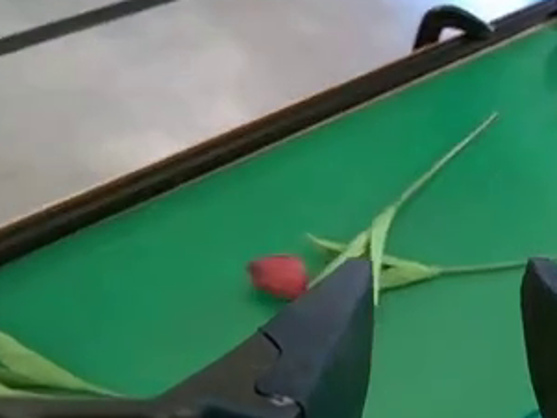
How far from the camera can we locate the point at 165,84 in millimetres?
1765

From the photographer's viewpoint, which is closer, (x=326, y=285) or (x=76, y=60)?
(x=326, y=285)

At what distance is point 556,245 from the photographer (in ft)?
1.712

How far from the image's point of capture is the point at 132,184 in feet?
1.736

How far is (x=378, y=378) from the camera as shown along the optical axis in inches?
17.90

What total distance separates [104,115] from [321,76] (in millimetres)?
616

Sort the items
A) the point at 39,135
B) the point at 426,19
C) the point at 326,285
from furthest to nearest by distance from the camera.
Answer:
the point at 39,135, the point at 426,19, the point at 326,285

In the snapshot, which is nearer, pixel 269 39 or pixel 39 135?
pixel 39 135

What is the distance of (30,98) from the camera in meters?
1.712

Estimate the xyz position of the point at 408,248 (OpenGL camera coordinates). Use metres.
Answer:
(0.114, -0.035, -0.516)

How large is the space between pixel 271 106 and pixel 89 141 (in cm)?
48.4

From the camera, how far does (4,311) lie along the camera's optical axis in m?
0.479

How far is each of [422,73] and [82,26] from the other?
4.932 feet

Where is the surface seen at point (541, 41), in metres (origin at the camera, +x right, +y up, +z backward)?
(0.316, 0.202, -0.675)

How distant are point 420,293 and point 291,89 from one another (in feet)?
4.415

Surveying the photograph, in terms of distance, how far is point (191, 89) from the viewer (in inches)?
69.06

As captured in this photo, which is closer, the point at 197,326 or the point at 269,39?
the point at 197,326

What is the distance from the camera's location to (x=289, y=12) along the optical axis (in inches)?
77.31

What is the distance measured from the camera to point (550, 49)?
66.8 cm

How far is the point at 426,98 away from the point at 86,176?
1.145 meters

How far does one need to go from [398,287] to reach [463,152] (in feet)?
0.554

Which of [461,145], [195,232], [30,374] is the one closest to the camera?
[30,374]

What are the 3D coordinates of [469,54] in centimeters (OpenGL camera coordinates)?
(21.6, 17.6, -65.1)
